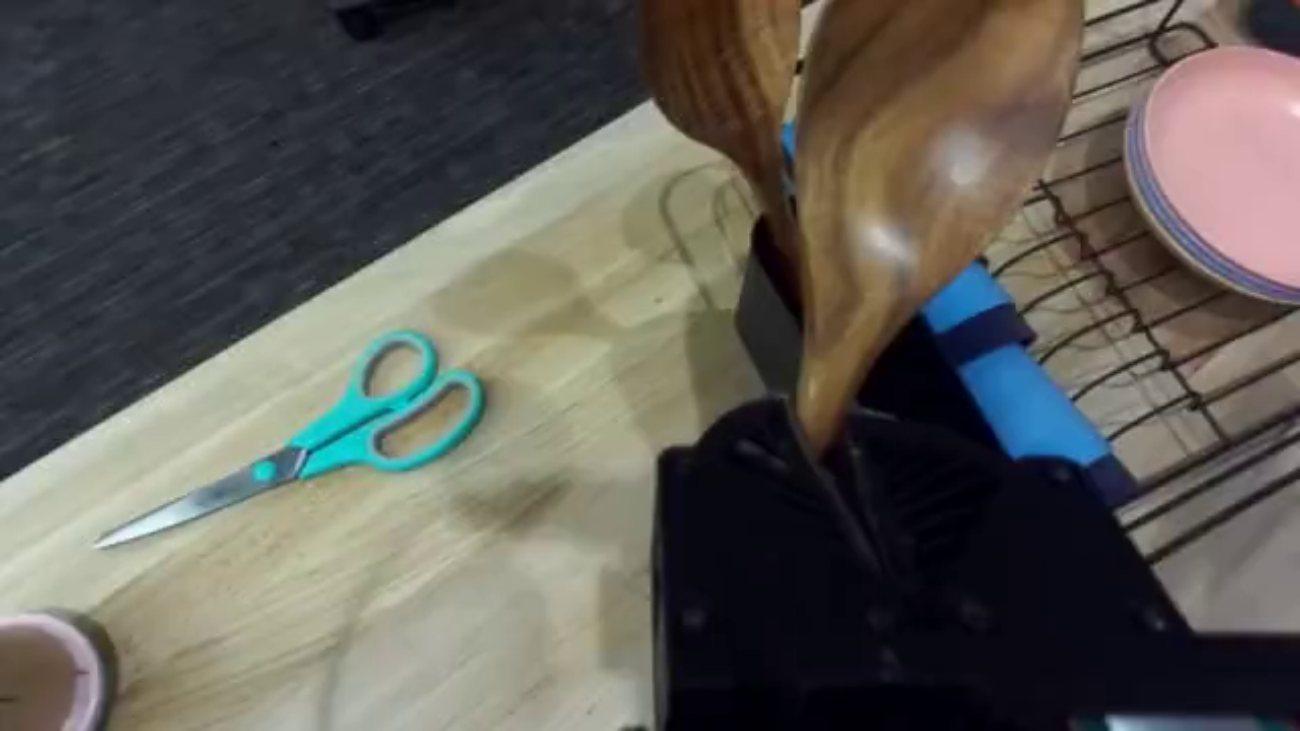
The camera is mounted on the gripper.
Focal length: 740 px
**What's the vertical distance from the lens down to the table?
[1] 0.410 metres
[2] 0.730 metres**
[1] 0.410 metres

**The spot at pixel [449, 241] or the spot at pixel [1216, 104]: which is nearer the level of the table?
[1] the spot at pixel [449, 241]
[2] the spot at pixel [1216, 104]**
[1] the spot at pixel [449, 241]

